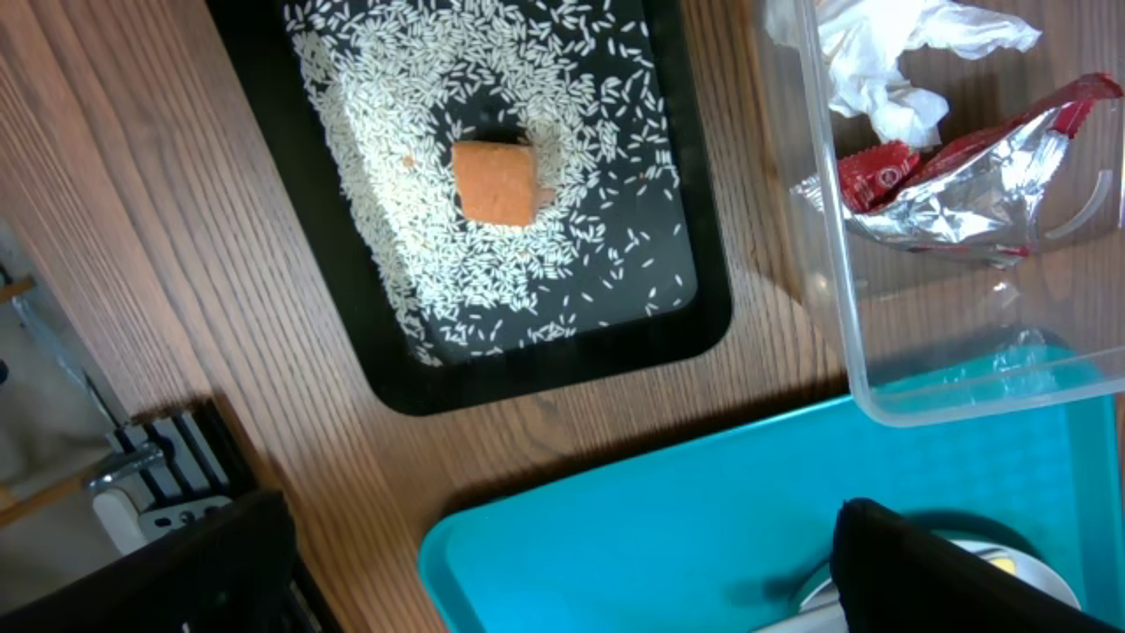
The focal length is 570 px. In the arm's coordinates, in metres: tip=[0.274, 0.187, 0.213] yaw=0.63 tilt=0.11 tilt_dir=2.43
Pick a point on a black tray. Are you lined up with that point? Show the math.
Black tray: at (419, 389)
Where the gripper would land: (573, 241)
Gap right in the picture ~ -0.083 m
Gap up in the picture ~ -0.080 m
Picture right, in the arm's axes = (cos(yaw), sin(yaw)) = (cos(0.63), sin(0.63)) = (0.808, 0.589)
Picture up, in the arm's axes = (-sin(yaw), cos(yaw)) = (-0.589, 0.808)
Move = gap right * picture right + gap up * picture up = -0.083 * (0.808, 0.589) + (-0.080) * (-0.589, 0.808) = (-0.020, -0.114) m
Goal = tip + move = (0.274, 0.187) + (-0.020, -0.114) = (0.254, 0.073) m
Length of the move = sqrt((-0.020)**2 + (-0.114)**2) = 0.116 m
Lined up (within 0.02 m)? 0.116 >= 0.02, so no
